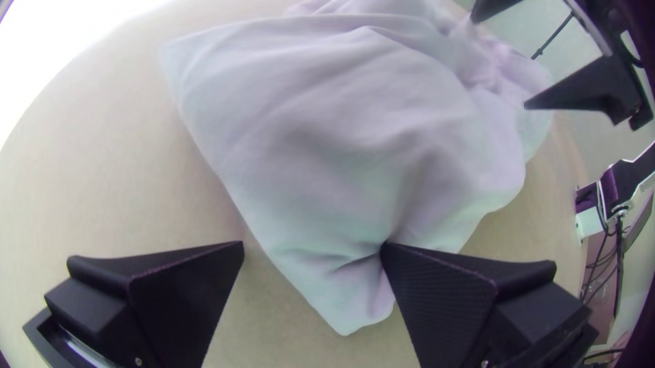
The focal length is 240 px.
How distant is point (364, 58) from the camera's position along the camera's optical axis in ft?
0.300

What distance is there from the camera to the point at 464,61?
136mm

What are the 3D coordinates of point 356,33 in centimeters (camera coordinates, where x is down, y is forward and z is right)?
(-7.9, 9.9, 2.3)

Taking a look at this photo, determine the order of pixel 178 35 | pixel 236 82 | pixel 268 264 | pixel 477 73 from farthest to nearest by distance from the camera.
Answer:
1. pixel 178 35
2. pixel 477 73
3. pixel 268 264
4. pixel 236 82

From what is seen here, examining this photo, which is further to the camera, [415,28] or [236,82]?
[415,28]

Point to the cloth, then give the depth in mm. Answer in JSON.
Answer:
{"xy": [355, 137], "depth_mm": 82}

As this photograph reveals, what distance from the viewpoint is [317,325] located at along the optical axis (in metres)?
0.106

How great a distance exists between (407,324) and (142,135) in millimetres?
183

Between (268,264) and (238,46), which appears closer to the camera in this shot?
(238,46)

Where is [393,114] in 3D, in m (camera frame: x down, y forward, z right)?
(-0.030, 0.087, 0.033)

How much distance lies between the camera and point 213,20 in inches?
6.74

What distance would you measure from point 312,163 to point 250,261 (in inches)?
2.49

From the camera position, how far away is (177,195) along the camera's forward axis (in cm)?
11.8

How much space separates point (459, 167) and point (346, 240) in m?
0.060

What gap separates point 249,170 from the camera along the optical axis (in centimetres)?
8.3

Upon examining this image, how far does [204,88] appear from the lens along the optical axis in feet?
0.270

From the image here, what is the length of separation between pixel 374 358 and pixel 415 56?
0.543 feet

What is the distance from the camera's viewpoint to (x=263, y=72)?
3.25 inches
